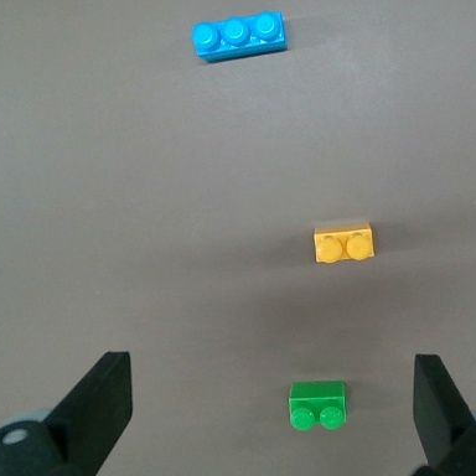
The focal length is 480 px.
Sideways and up-down adjustment to point the claw at the blue brick seen at (238, 35)? Answer in a sentence.
To line the gripper up with the blue brick seen at (238, 35), it should move 5.8 centimeters to the left and 18.5 centimeters up.
How far would my fingertips travel in a straight line to get to the yellow block seen at (343, 242)? Answer in a sentence.
The straight-line distance between the gripper tips and the yellow block seen at (343, 242) is 35.5 centimeters.
How much reach is still needed along the approach axis to get level with the blue brick seen at (238, 35)? Answer in a sentence.
The fingertips would draw even with the blue brick seen at (238, 35) after a forward move of 34.5 centimeters.
How far does the hand have to reach forward to get level with the green brick seen at (317, 404)? Answer in a sentence.
To be level with the green brick seen at (317, 404), the gripper must still advance 35.3 centimeters.
Left/right offset of the green brick seen at (317, 404) with respect to the end effector? Answer in a sentence.
With respect to the gripper tips, the lateral displacement of the green brick seen at (317, 404) is 2.4 centimeters to the right.
